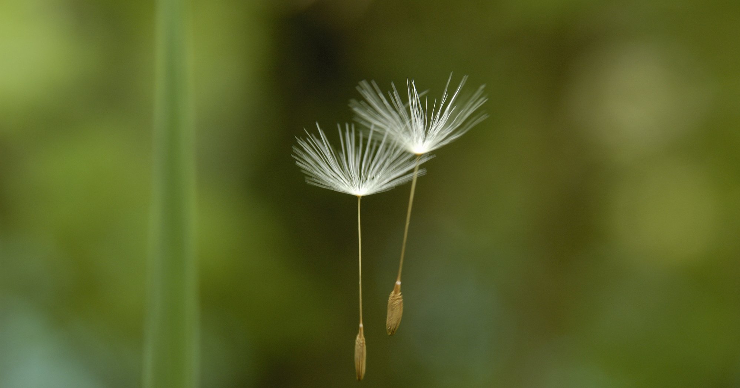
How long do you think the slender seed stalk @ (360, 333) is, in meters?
0.011m
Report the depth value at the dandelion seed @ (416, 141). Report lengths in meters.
0.045m
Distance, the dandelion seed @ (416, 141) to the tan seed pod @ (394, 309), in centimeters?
1.3cm
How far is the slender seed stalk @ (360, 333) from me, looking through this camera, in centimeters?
3.7cm
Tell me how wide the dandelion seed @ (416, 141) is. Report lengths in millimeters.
9mm
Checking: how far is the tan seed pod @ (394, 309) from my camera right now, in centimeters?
3.8cm
